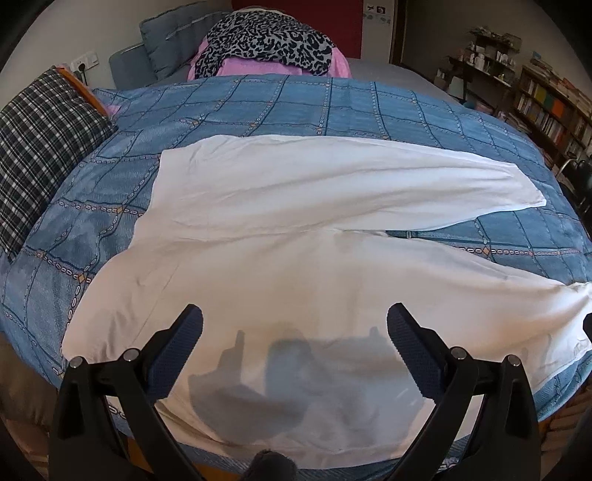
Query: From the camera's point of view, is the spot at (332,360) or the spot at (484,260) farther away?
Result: the spot at (484,260)
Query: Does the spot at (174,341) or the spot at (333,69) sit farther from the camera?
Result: the spot at (333,69)
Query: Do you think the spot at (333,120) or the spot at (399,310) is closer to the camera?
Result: the spot at (399,310)
